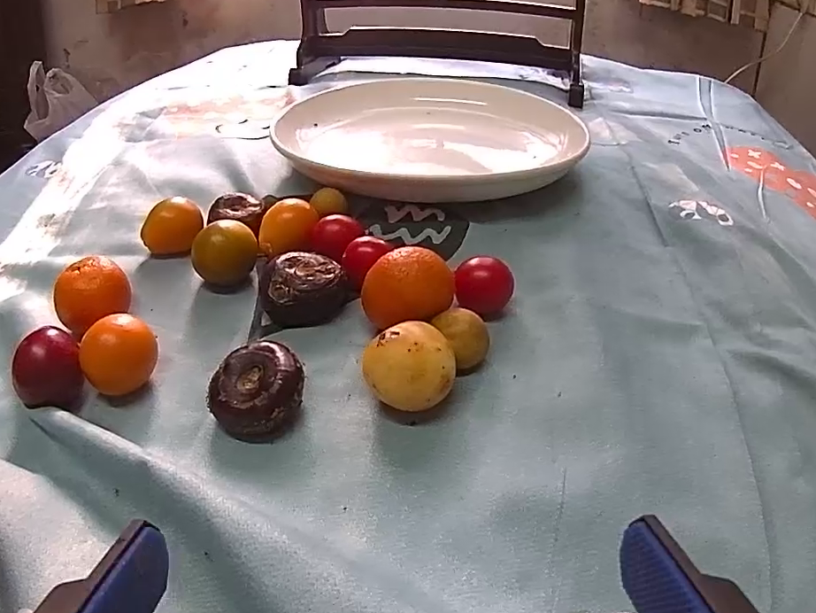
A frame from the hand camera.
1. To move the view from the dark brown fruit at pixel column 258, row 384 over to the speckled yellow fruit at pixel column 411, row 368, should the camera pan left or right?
right
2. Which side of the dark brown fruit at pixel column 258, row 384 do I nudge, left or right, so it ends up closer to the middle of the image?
left
